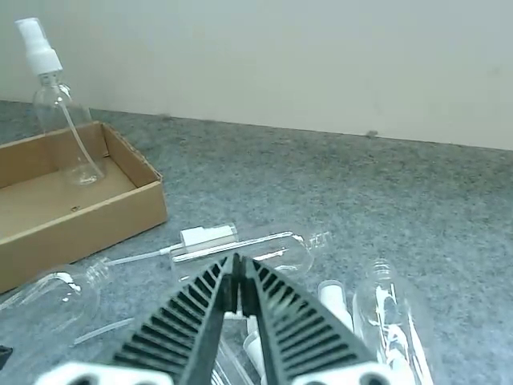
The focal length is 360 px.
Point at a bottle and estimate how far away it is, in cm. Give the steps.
Pixel: (75, 144)
Edge pixels: (34, 17), (88, 184)
Size in pixels = sqrt((88 - 34)**2 + (184 - 17)**2) = 176 px
True size ~ 15.0 cm
Distance = focal length * true size / size in pixels = 360 * 15.0 / 176 = 30.7 cm
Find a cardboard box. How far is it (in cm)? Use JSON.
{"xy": [56, 222], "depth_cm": 24.9}
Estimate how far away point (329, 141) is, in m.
0.426
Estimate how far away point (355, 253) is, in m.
0.281
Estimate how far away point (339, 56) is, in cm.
39.5
